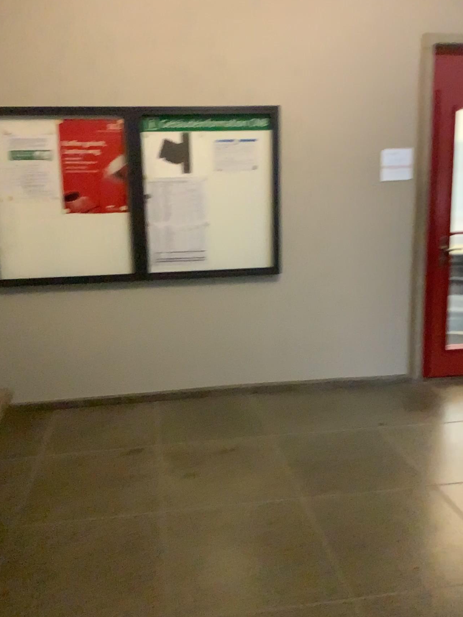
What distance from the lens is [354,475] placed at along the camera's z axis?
9.69 feet

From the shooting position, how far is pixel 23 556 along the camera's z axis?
239cm

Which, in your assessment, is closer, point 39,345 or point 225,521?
point 225,521

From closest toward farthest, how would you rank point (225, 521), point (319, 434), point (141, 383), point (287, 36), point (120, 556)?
point (120, 556), point (225, 521), point (319, 434), point (287, 36), point (141, 383)

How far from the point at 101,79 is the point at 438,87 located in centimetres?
230

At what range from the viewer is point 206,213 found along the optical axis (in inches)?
152

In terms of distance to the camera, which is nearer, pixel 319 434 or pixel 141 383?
pixel 319 434

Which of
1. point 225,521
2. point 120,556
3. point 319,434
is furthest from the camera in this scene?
point 319,434

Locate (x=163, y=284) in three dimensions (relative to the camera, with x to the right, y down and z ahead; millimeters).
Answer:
(-468, -168, 3915)

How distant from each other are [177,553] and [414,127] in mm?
3102

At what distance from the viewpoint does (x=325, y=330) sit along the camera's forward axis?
4.15 m

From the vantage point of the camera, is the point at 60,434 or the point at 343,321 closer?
the point at 60,434

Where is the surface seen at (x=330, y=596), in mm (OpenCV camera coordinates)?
(360, 1048, 2122)

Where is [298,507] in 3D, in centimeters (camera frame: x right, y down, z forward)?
(31, 92, 268)

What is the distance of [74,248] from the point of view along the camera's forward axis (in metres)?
3.79

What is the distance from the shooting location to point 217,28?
360cm

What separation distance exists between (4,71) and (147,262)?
1.48 m

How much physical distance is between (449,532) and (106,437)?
1.95 metres

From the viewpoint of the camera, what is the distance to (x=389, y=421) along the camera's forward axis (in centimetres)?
359

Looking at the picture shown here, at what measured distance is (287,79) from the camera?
3.74m

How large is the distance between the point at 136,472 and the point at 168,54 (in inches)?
101

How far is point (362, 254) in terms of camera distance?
4066 mm

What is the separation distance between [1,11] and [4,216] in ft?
4.10
